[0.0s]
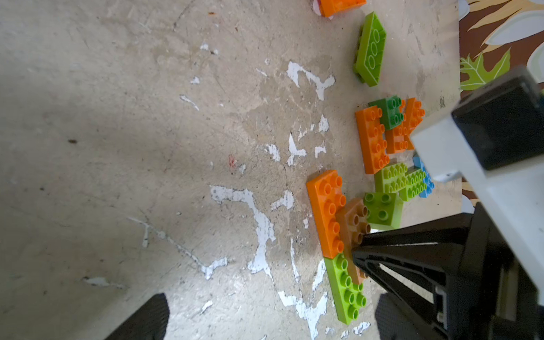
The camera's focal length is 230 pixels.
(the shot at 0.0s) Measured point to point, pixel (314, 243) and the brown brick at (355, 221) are 1.6 in apart.
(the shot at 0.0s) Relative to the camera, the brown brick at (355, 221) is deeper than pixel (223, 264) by 2.4 in.
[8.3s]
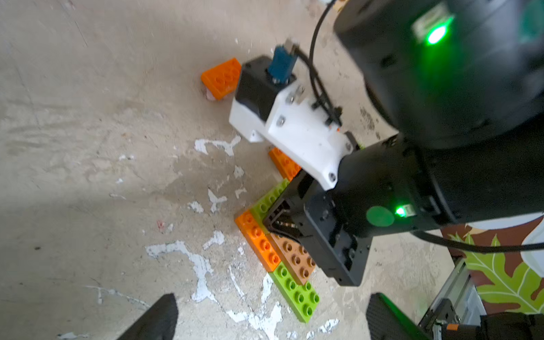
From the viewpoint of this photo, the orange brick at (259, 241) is 9.3 in away.
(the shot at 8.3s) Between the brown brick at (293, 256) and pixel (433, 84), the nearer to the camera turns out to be pixel (433, 84).
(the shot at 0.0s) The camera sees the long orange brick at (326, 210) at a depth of 7.2 in.
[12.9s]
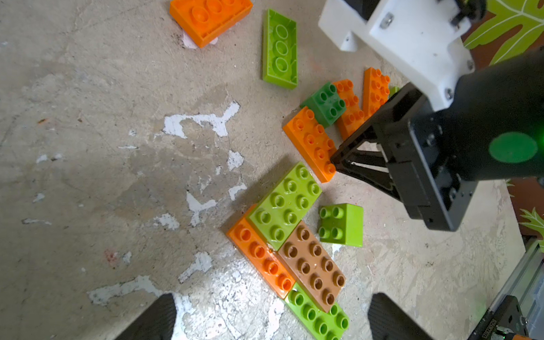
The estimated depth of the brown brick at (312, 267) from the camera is 6.7 in.
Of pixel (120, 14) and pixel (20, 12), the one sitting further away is pixel (120, 14).
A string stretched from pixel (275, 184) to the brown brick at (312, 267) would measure 2.6 in.
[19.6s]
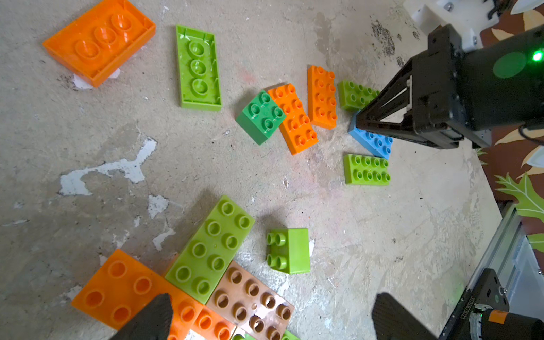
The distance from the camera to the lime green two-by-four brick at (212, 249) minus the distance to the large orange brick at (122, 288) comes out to 1.1 in.
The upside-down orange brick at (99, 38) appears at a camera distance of 6.3 in.
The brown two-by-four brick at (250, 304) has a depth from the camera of 6.4 in.
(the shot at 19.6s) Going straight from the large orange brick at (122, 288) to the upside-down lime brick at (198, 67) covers 6.3 in.
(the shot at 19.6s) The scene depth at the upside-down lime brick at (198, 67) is 7.7 in.
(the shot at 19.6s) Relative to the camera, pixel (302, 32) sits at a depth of 10.9 in.
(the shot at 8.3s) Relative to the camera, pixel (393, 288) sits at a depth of 14.3 in.
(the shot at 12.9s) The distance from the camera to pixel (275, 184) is 7.1 in.
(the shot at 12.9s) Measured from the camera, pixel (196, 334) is 5.8 in away.
